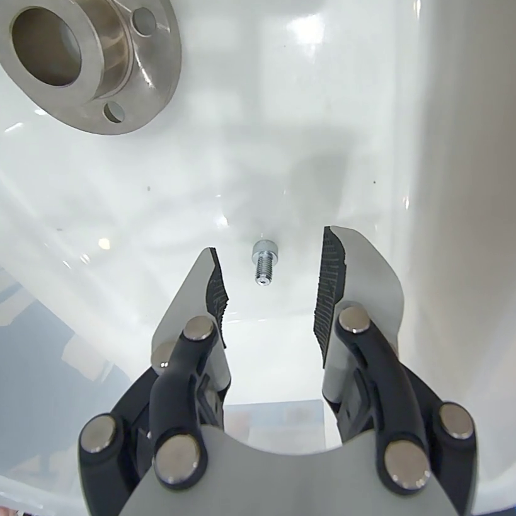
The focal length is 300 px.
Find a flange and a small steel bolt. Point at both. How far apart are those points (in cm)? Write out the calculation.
Flange: at (84, 34), depth ~ 7.1 cm
Small steel bolt: at (264, 263), depth ~ 14.0 cm
Difference in the image plane ~ 6.9 cm
Depth difference = 14.0 - 7.1 = 6.9 cm
Distance = sqrt(difference in the image plane**2 + depth difference**2) = sqrt(6.9**2 + 6.9**2) = 9.8 cm
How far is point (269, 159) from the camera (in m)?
0.118
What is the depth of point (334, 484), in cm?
5.4
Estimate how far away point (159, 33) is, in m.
0.085
